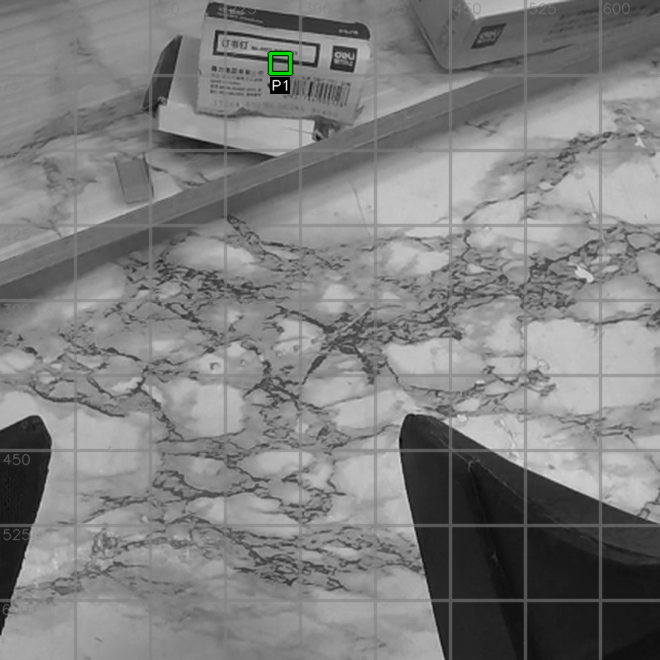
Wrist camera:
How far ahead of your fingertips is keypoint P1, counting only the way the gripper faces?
16.3 cm
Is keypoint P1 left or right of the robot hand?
right
